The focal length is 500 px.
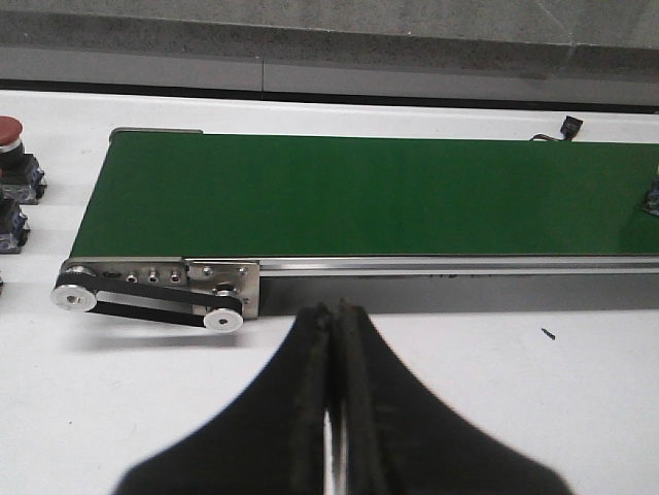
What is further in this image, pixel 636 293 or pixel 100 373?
pixel 636 293

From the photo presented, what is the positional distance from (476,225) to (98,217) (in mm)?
288

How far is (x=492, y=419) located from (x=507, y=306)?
108mm

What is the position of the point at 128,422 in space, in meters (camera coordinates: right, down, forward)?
(-0.134, 0.131, 0.337)

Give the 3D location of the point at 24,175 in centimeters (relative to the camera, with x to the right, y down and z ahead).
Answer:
(-26.9, -4.3, 44.6)

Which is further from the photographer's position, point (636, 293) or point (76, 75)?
point (76, 75)

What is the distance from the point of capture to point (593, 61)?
633 mm

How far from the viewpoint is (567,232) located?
0.408m

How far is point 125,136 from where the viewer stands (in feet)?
1.446

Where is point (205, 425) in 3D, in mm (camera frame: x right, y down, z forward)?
(-17, 27, 69)

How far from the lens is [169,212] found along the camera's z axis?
381mm

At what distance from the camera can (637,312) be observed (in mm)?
445

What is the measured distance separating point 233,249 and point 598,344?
0.306 m

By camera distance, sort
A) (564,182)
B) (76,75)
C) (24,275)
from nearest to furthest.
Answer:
(24,275) → (564,182) → (76,75)

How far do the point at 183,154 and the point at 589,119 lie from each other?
536mm

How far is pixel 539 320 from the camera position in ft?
1.413

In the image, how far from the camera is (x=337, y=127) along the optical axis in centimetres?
60.7

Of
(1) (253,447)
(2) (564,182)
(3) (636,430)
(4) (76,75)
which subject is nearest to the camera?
(1) (253,447)

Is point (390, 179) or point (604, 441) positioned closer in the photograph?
point (604, 441)

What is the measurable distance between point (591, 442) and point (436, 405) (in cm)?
35.2

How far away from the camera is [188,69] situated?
60.1cm

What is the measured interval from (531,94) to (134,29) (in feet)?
1.621

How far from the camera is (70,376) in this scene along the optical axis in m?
0.354
